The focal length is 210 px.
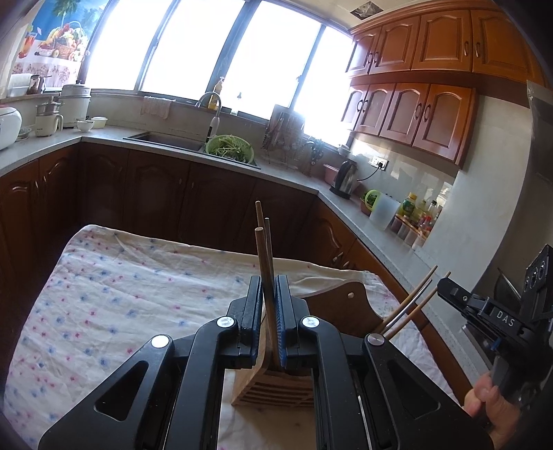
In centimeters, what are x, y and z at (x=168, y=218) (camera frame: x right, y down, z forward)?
(-54.4, -4.7, 110.1)

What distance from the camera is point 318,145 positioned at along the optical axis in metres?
1.432

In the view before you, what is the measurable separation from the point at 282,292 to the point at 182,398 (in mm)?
71

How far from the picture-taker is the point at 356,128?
52.20 inches

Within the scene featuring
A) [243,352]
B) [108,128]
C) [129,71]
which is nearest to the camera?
[243,352]

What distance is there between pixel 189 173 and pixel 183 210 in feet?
0.699

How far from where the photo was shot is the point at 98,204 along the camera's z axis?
0.959m

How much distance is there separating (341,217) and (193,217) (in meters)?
0.774

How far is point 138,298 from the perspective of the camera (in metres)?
0.273

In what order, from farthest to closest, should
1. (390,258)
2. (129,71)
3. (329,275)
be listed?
(129,71)
(390,258)
(329,275)

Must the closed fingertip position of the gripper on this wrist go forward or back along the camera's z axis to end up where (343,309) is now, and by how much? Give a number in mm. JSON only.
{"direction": "forward", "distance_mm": 58}

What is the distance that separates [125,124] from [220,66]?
0.856 metres

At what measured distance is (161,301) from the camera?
0.287 m

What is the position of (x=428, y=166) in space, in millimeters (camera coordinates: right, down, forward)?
(993, -369, 990)

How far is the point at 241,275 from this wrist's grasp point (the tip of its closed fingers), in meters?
0.281

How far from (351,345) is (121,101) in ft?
6.044

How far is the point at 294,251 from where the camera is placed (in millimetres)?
1311

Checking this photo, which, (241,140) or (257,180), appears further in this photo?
(241,140)

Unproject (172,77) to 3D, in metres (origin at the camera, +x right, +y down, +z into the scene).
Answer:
(-0.756, -1.212, 1.294)

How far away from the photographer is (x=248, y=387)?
0.514ft

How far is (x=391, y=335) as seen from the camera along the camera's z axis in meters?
0.181

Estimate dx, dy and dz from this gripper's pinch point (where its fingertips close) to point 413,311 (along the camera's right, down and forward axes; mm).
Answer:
(157, 55, 43)

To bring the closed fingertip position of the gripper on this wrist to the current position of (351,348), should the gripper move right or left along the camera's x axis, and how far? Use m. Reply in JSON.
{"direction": "right", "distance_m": 0.032}

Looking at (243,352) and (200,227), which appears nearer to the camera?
(243,352)

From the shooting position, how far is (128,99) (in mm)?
1143

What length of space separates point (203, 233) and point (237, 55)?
1.425 meters
